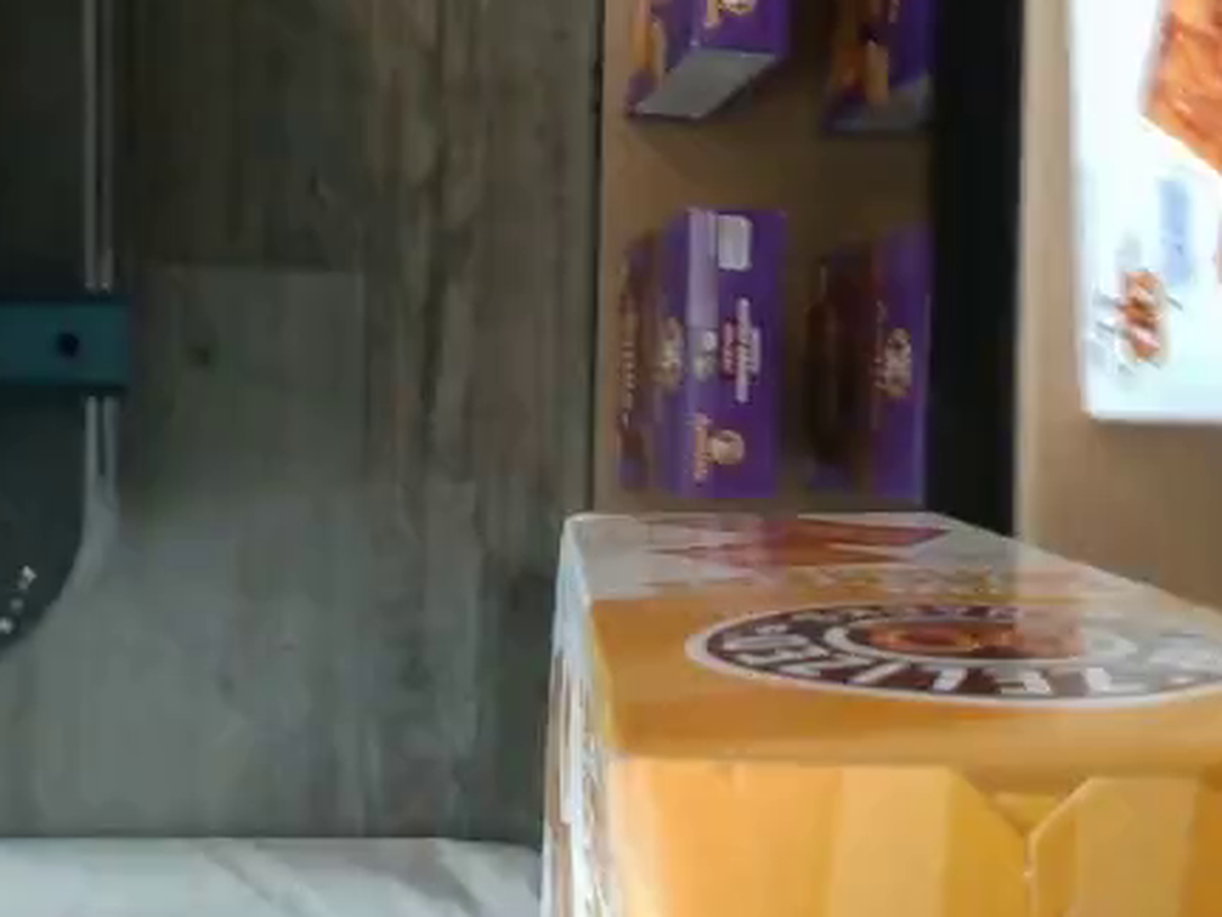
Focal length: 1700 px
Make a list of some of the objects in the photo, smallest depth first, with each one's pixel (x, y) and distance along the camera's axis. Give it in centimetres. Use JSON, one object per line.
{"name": "purple snack box", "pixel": [719, 273], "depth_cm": 81.2}
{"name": "purple snack box", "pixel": [869, 318], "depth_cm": 90.9}

